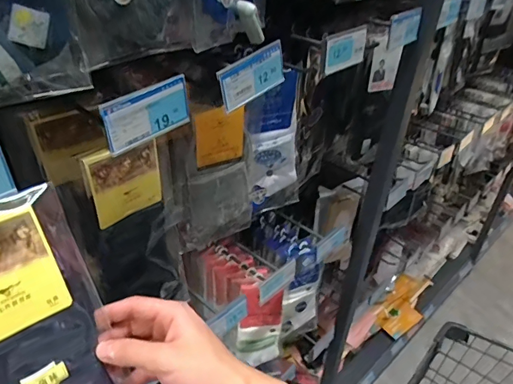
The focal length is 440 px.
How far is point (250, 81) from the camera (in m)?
0.42
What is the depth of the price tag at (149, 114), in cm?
35.4
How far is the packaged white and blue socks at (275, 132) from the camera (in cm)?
67.3
